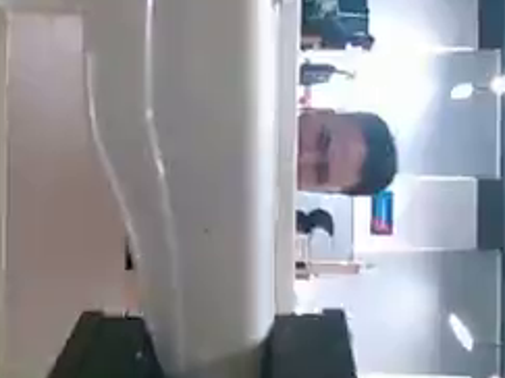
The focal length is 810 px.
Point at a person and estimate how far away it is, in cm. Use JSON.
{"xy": [346, 150], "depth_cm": 159.0}
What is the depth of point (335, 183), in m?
1.611
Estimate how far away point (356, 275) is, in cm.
687.9
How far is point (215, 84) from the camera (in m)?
0.119
